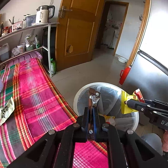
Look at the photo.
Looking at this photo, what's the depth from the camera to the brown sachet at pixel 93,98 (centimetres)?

Around 13.7 cm.

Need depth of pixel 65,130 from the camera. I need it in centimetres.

Pixel 65,130 sits about 6.7 cm away.

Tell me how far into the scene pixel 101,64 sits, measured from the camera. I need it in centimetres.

Approximately 161.5 cm.

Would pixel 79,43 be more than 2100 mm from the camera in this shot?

No

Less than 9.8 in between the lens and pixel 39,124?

Yes

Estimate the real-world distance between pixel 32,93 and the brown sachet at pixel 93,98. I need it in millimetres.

My estimate is 176 mm.

